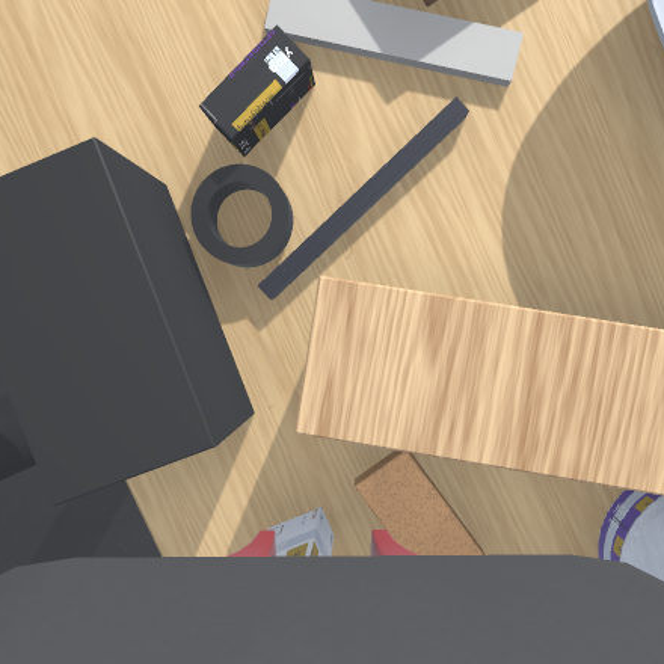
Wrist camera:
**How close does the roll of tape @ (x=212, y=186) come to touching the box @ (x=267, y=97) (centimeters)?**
About 0.8 centimeters

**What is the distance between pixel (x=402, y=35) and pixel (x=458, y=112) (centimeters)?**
About 4.7 centimeters

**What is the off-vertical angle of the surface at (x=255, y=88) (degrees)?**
About 90°

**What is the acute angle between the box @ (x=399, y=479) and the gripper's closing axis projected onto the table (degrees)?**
About 54°

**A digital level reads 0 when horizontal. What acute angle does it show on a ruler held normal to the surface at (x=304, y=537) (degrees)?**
About 0°

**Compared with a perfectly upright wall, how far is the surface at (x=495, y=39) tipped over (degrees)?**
About 90°

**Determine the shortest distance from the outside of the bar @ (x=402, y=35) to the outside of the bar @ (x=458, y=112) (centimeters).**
About 1.4 centimeters

